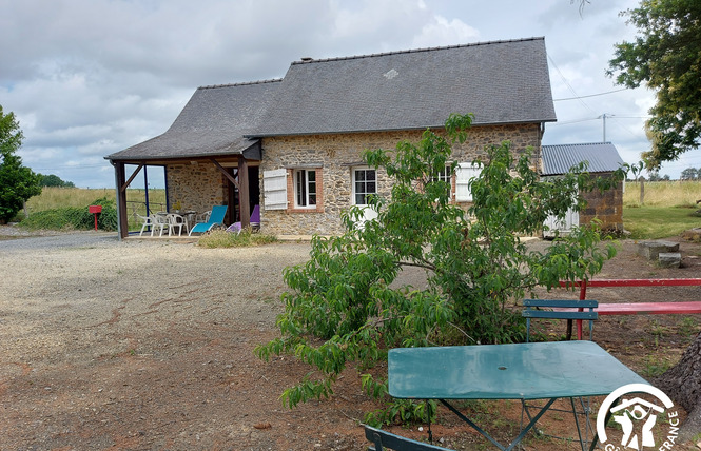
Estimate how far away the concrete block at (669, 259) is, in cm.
766.8
